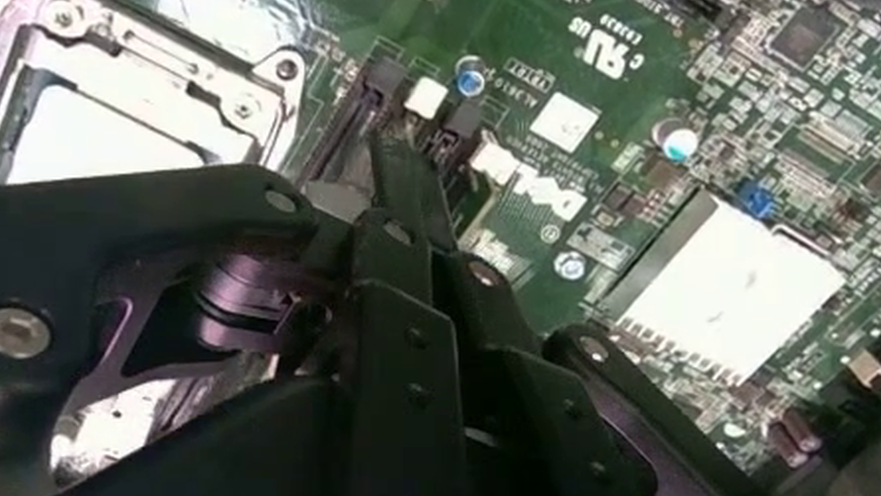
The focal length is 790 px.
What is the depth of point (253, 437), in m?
0.08
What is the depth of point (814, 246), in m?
0.20
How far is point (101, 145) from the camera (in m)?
0.19
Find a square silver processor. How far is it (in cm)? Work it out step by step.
Location: (723, 289)
Edges: (673, 350), (773, 233)
Span in the image = sqrt((773 - 673)^2 + (350 - 233)^2) = 154 px
Real span ≈ 4.1 cm
Distance from the camera = focal length * real span / span in the image = 790 * 4.1 / 154 = 21.0 cm
